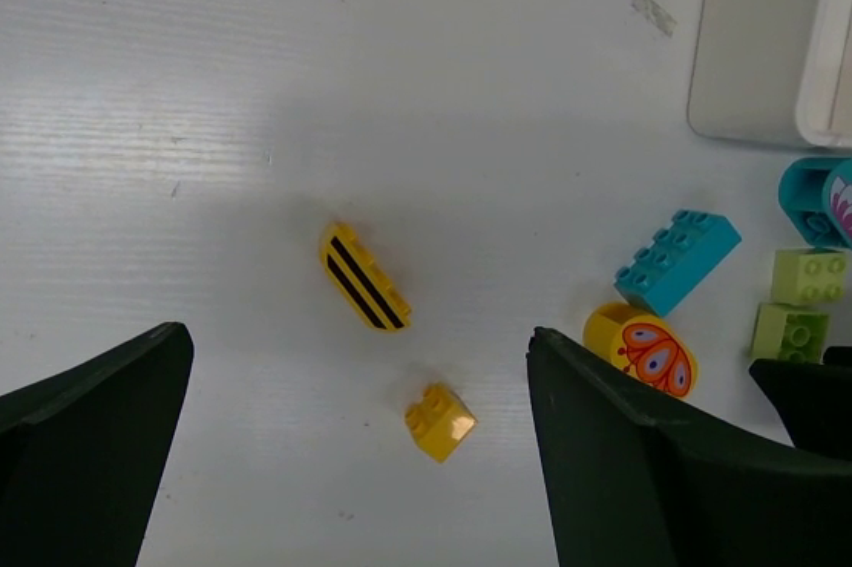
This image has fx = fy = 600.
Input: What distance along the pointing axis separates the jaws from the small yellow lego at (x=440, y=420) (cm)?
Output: 6.2 cm
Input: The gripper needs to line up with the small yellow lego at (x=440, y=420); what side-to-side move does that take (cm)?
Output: Right: 4.1 cm
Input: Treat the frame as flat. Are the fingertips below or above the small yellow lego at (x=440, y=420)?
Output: Above
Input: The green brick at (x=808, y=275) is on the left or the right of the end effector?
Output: Right
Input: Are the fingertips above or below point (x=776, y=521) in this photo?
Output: Above
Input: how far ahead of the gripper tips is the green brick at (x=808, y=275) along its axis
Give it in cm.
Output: 14.6 cm
